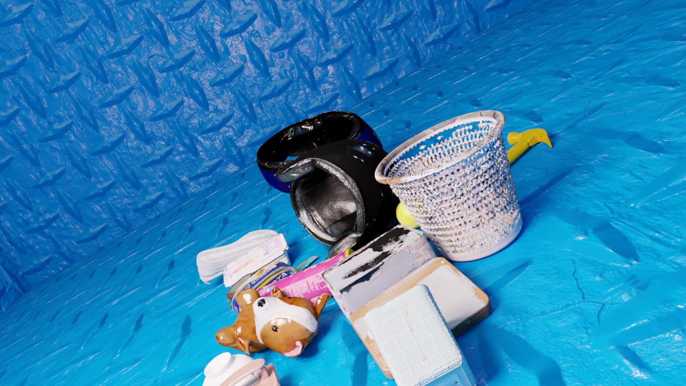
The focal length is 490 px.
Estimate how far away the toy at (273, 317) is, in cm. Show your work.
Edge pixels: (215, 338), (330, 295)
Real size across the view ≈ 21.2 cm
Size in the image = √((330 − 215)² + (338 − 295)²) = 123 px
Distance = focal length × real size / size in the image = 490 × 21.2 / 123 = 84.5 cm
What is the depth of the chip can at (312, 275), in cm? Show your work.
Edge pixels: (259, 293), (352, 251)
Real size across the view ≈ 19.8 cm
Size in the image = √((352 − 259)² + (293 − 251)²) = 102 px
Distance = focal length × real size / size in the image = 490 × 19.8 / 102 = 95.1 cm
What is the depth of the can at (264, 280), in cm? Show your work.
Edge pixels: (231, 307), (290, 266)
Real size across the view ≈ 15.3 cm
Size in the image = √((290 − 231)² + (307 − 266)²) = 72 px
Distance = focal length × real size / size in the image = 490 × 15.3 / 72 = 104.1 cm
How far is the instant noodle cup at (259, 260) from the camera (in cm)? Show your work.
Edge pixels: (223, 274), (288, 247)
Real size across the view ≈ 17.4 cm
Size in the image = √((288 − 223)² + (274 − 247)²) = 70 px
Distance = focal length × real size / size in the image = 490 × 17.4 / 70 = 121.8 cm
